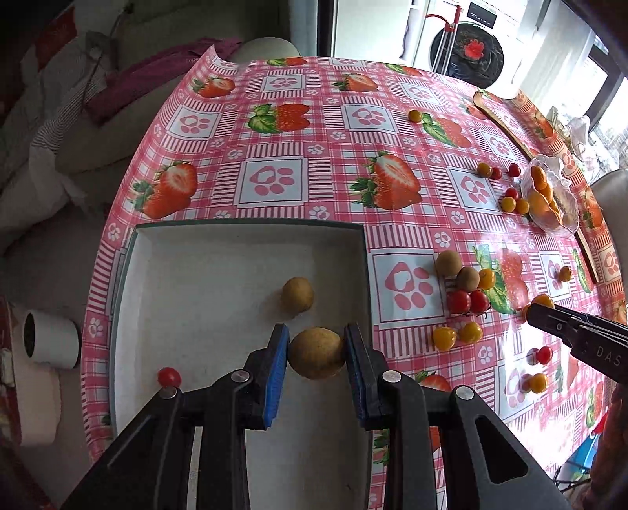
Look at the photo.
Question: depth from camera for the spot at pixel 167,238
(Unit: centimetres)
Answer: Approximately 19.8 centimetres.

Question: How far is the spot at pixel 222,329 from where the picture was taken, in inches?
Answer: Approximately 7.2 inches.

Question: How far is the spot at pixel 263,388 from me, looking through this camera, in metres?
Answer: Approximately 0.070 metres.

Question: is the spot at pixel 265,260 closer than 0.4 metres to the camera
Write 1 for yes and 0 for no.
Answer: 1

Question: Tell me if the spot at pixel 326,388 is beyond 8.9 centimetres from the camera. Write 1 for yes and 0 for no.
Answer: 1

